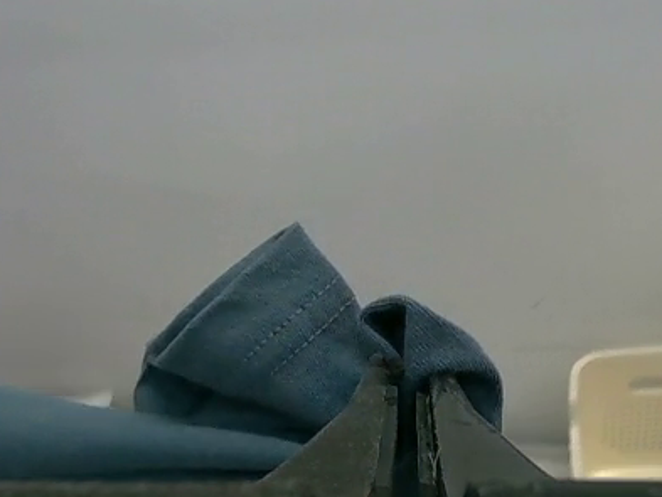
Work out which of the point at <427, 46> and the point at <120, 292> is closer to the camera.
It looks like the point at <427, 46> is nearer.

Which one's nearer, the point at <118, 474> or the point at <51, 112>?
It's the point at <118, 474>.

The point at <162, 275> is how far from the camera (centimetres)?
Depth: 93.6 centimetres.

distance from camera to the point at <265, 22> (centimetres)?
About 71.1 centimetres from the camera.

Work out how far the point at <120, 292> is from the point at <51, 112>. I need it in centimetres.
Roughly 26.3 centimetres in a straight line.

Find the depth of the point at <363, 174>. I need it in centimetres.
It's 76.8 centimetres away.

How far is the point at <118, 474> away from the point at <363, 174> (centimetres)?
Around 63.3 centimetres.

